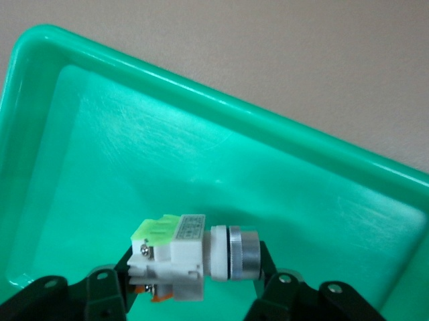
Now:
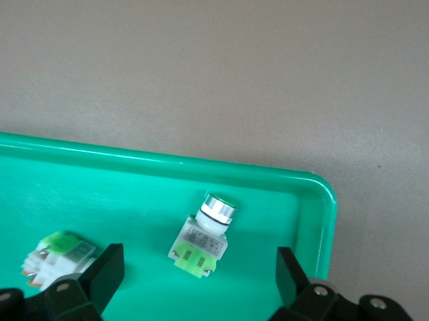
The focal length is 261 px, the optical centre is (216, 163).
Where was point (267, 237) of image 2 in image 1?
[367, 253]
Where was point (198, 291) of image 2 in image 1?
hidden
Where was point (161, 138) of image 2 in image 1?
[274, 95]
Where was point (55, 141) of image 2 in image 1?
[157, 68]
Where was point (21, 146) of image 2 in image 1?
[120, 66]
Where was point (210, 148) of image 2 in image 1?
[331, 124]
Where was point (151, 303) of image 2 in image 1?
[206, 277]
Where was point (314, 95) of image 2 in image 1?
out of view
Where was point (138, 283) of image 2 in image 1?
hidden
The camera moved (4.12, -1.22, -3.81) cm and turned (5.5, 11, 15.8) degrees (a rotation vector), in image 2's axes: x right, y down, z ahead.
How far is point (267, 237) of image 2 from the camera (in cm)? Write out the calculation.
Match in image 1: (367, 253)
Lens distortion: small
With the camera's turn undone = (367, 253) rotated by (-5.5, -11, -15.8) degrees = (330, 236)
Disparity in x = 330 - 267 = 63 px
Pixels from centre = 330 - 216 = 114 px
Depth = (focal length * move right - pixels from centre * move ahead) / disparity = (261 * 4.12 - 114 * (-3.81)) / 63 = (1075.32 - (-434.34)) / 63 = 1509.66 / 63 = 24.0 cm
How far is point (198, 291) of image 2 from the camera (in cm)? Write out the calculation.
Match in image 1: hidden, so can't triangulate
Depth by eye ~ 23.6 cm
